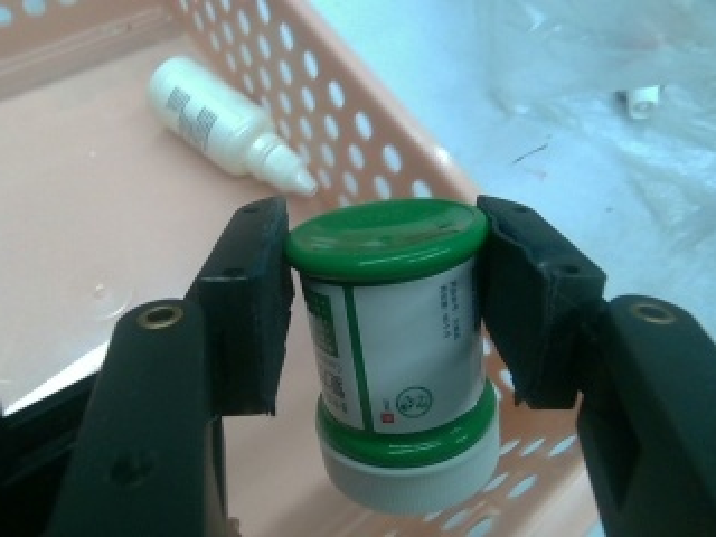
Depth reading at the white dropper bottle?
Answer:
approx. 0.196m
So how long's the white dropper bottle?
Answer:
approx. 0.082m
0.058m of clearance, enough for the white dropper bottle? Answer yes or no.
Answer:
yes
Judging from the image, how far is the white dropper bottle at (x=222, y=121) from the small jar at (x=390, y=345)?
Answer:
approx. 0.141m
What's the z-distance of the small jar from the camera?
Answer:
approx. 0.091m
